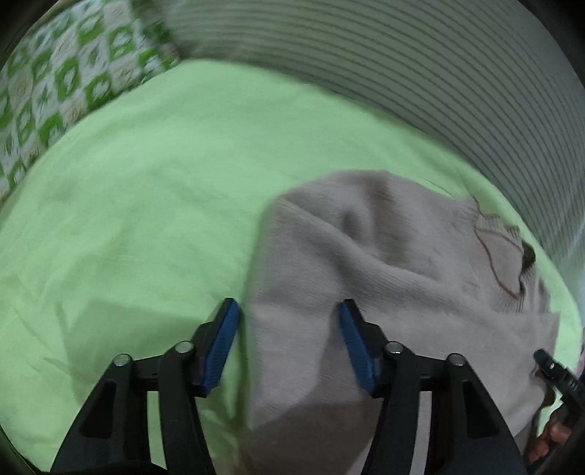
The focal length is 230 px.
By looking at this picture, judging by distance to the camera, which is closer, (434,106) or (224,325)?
(224,325)

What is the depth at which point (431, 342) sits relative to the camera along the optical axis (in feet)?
0.357

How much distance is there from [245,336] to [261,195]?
84 mm

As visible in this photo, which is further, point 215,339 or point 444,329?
point 444,329

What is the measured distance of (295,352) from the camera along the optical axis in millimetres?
99

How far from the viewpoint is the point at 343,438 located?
84mm

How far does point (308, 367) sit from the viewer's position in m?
0.097

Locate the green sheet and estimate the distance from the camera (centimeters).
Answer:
(146,201), 12.3 centimeters

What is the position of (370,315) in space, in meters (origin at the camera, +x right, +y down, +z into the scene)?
(0.044, 0.036, 0.111)

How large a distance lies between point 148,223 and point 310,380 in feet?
0.413

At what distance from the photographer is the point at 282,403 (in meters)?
0.088

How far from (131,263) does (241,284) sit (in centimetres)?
6.8

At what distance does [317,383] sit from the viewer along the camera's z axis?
0.310ft

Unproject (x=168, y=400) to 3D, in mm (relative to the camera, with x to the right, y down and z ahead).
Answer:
(-35, 44, 47)

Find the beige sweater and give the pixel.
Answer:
(384, 263)

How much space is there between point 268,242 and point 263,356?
0.058 meters

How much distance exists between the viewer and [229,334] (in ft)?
0.304

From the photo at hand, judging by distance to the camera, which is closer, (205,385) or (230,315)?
(205,385)

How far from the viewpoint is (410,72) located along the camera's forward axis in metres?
0.127
